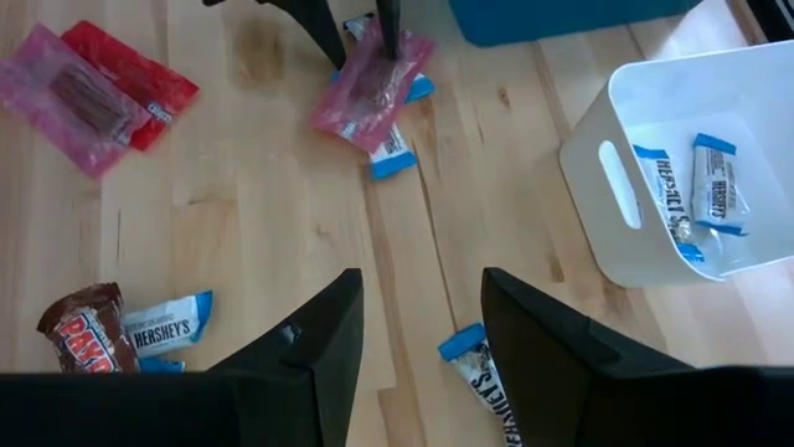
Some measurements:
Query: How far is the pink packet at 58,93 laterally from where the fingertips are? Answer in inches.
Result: Left 9.8 inches
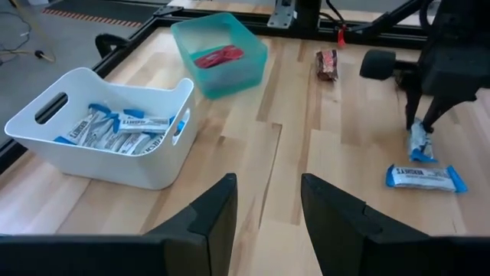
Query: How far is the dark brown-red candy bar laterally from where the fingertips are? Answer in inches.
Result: Right 5.4 inches
